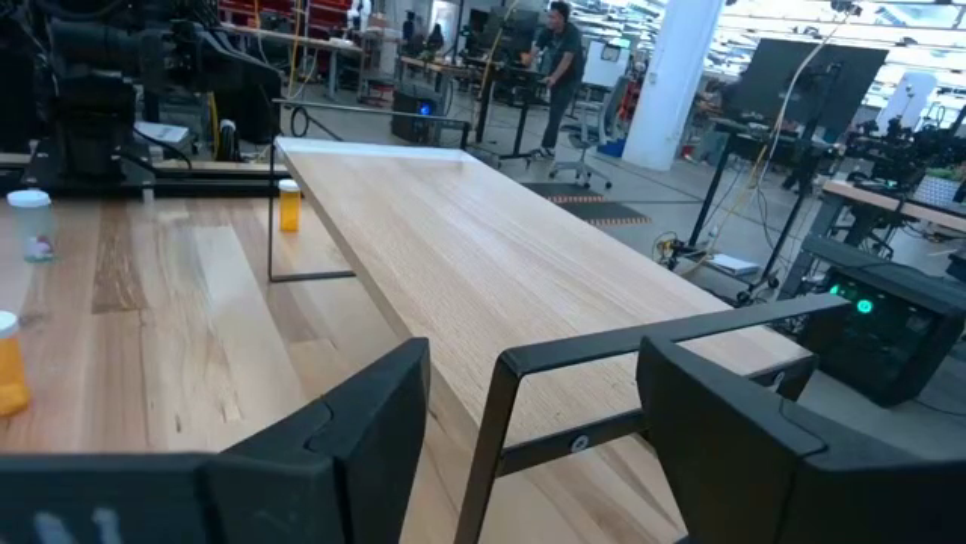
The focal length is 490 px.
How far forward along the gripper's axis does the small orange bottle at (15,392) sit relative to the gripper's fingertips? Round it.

approx. 16 centimetres

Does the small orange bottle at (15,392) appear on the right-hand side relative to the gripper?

no

